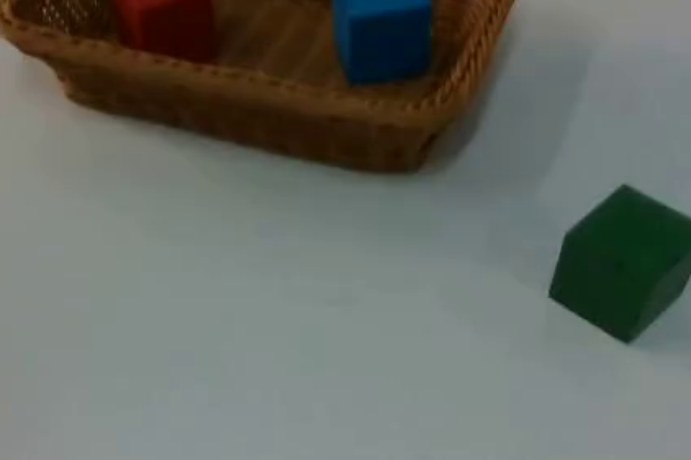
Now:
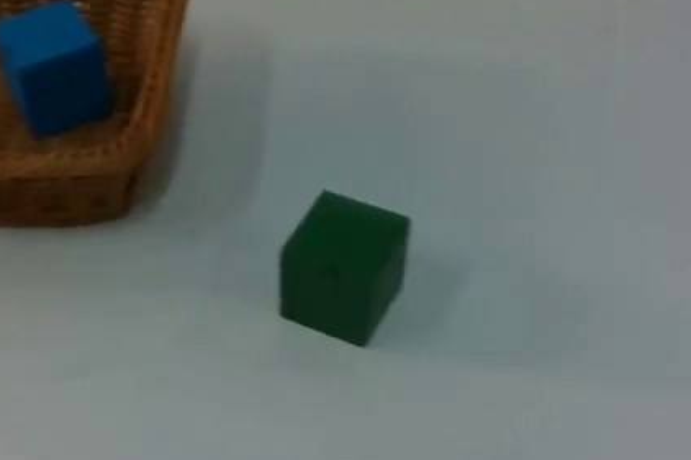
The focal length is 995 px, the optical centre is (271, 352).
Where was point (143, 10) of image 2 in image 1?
out of view
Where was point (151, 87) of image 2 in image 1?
[474, 54]
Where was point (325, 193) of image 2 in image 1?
[623, 188]
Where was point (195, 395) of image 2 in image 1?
[449, 351]
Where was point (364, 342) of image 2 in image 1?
[630, 340]
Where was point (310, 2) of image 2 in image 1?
[644, 0]
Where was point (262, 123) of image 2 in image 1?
[569, 110]
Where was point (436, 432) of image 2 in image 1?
[684, 444]
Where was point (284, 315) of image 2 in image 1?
[553, 297]
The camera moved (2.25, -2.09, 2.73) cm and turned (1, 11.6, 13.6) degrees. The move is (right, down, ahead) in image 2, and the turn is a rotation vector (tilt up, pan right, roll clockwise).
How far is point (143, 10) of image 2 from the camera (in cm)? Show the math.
Same point in image 1: out of view, so can't triangulate
Estimated depth ~ 61.7 cm
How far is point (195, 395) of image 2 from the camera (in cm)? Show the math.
Same point in image 1: (449, 351)
Lens distortion: small
With the camera's turn undone = (449, 351) rotated by (-1, -11.6, -13.6) degrees = (244, 351)
Disparity in x = 244 - 195 = 49 px
Pixels from centre = 244 - 271 = -27 px
Depth = (focal length * move right - pixels from centre * move ahead) / disparity = (995 * 2.25 - (-27) * 2.73) / 49 = (2238.75 - (-73.71)) / 49 = 2312.46 / 49 = 47.2 cm
